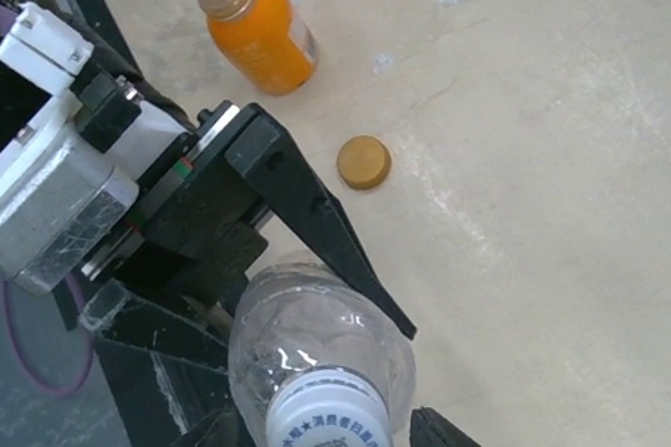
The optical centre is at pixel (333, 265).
### Measured from the gripper fingertips, where does the bottle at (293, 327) sit? Use millimeters and the camera axes x right, y down, z forward, and give x, y, z.
-10, -17, 45

